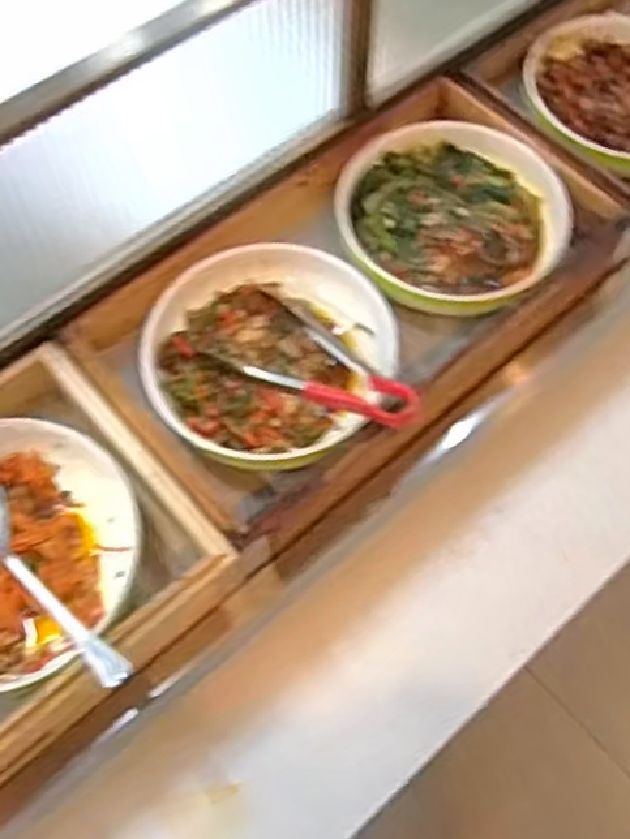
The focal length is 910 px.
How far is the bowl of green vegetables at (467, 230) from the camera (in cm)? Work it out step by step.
Endpoints: (335, 218), (573, 218)
Actual size ≈ 26.1 cm
Apparent size = 573 − 335 = 238 px
Distance from the camera = focal length × actual size / apparent size = 910 × 26.1 / 238 = 99.8 cm
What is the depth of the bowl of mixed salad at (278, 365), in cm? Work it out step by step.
Endpoints: (138, 357), (400, 357)
Actual size ≈ 26.6 cm
Apparent size = 400 − 138 = 262 px
Distance from the camera = focal length × actual size / apparent size = 910 × 26.6 / 262 = 92.4 cm
